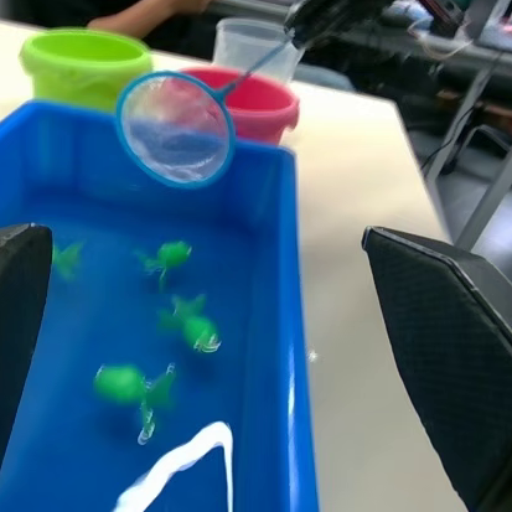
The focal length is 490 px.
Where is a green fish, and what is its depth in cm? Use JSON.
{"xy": [200, 332], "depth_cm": 24.9}
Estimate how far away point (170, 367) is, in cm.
23.6
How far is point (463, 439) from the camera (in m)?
0.07
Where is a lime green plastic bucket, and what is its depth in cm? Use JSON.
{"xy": [78, 66], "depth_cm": 37.9}
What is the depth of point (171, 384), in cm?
23.1
